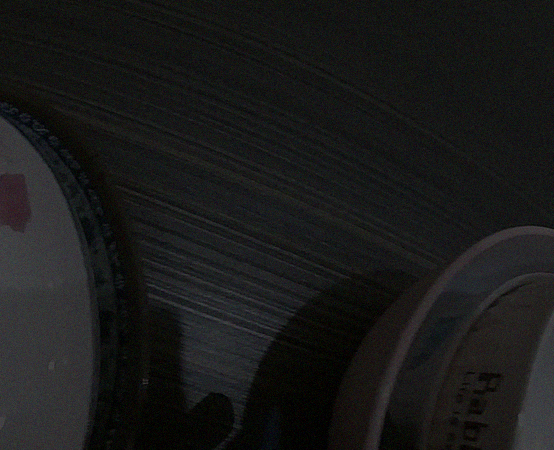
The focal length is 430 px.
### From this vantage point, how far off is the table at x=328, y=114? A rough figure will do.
19 centimetres

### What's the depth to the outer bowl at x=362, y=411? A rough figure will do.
9 centimetres

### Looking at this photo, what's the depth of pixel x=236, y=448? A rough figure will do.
9 centimetres

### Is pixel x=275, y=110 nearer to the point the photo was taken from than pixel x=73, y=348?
nope

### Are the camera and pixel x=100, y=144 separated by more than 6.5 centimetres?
yep

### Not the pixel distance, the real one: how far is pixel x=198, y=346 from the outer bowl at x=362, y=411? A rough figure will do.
7 centimetres

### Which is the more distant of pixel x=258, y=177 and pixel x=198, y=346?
pixel x=258, y=177

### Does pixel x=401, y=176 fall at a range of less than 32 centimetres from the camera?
yep

